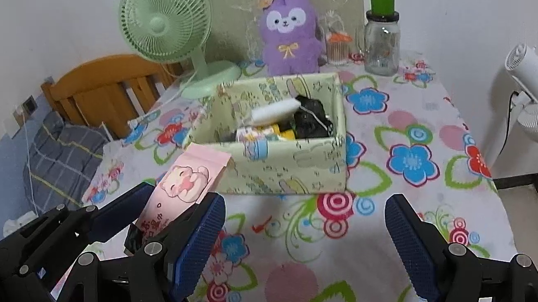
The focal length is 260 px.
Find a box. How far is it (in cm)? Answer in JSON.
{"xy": [261, 167], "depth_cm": 29.3}
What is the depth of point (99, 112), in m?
0.847
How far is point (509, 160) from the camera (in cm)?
89.6
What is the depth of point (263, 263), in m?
0.263
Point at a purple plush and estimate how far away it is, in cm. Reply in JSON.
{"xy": [286, 26], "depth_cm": 53.7}
